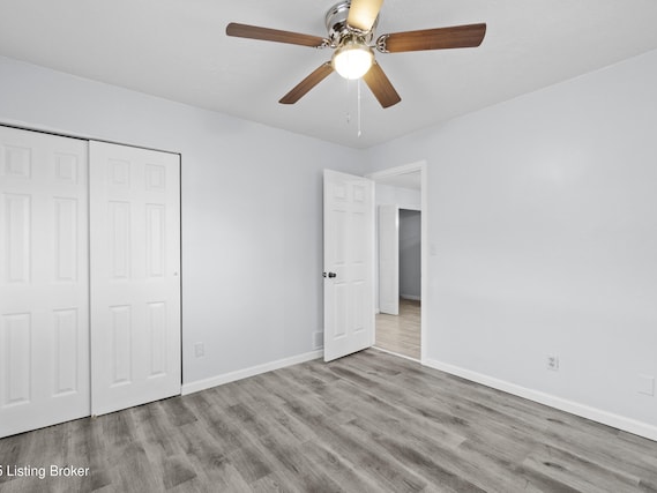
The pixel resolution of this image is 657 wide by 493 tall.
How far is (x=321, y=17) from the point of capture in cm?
183

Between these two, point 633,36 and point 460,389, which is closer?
point 633,36

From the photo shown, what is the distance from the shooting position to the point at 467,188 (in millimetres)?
3217

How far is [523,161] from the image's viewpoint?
2.82 metres

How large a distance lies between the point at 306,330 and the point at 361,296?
2.64ft

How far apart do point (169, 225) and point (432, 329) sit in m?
2.74

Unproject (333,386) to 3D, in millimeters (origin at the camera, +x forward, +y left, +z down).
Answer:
(3058, -45, 1272)

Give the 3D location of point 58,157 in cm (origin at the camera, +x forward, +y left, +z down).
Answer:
(244, 195, -64)

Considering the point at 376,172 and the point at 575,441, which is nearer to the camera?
the point at 575,441

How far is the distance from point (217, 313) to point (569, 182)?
3133 mm

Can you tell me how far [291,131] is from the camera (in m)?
3.62

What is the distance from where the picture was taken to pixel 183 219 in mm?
2941

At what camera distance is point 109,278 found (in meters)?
2.62

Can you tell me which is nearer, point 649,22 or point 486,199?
point 649,22

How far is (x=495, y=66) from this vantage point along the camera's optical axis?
236cm

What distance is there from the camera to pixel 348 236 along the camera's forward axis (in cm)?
391

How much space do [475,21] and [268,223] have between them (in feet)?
7.79

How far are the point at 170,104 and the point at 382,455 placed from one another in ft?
10.3

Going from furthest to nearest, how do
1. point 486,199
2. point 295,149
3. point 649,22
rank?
point 295,149 > point 486,199 > point 649,22

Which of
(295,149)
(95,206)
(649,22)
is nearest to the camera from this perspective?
(649,22)

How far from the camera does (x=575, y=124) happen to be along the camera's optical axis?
8.27 ft

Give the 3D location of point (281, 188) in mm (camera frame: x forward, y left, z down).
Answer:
(3570, 499, -612)

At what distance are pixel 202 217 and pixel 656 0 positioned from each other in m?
3.28
